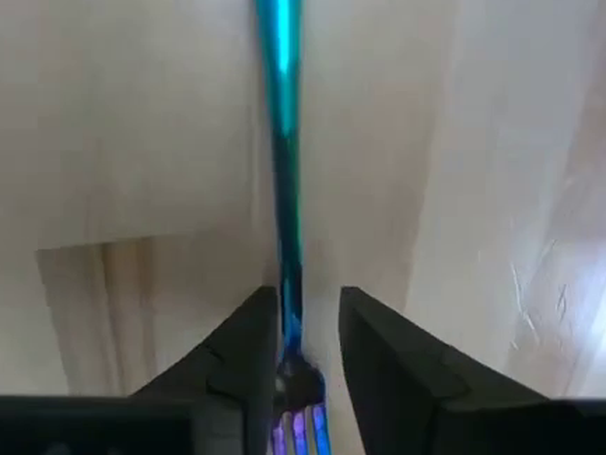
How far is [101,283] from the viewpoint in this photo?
98 mm

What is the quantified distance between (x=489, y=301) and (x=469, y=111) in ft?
0.210

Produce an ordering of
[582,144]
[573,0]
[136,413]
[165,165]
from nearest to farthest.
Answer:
[136,413], [165,165], [573,0], [582,144]

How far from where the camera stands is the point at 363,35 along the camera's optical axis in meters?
0.097

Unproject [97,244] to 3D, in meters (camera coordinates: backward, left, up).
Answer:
(-0.094, 0.044, -0.004)

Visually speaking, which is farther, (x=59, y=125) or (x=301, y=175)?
(x=301, y=175)

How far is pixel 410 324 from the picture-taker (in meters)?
0.086

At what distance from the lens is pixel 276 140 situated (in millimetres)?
95

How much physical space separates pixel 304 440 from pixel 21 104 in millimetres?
114

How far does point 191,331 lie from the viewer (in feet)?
0.367

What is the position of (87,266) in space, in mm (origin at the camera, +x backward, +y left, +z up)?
(-95, 47, -8)

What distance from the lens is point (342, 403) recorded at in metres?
0.143

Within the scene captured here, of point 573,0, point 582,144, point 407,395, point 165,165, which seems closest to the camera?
point 407,395

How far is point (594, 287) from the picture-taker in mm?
165

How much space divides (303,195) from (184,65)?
1.55 inches

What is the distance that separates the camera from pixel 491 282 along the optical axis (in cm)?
14.5

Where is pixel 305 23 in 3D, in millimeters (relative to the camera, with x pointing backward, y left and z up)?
(-91, 0, 41)

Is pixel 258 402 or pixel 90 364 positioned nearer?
pixel 258 402

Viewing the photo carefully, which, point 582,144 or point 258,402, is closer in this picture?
point 258,402

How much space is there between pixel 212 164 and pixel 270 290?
0.031 m

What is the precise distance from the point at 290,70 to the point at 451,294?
87mm

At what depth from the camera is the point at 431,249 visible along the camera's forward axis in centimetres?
13.0

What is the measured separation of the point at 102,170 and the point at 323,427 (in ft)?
0.324
